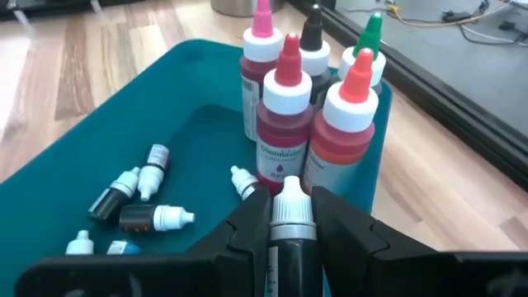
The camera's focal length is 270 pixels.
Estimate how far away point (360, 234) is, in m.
0.066
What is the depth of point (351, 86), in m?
0.134
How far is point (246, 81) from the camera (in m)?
0.201
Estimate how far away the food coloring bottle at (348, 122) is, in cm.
14.6
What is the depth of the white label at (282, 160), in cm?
18.8
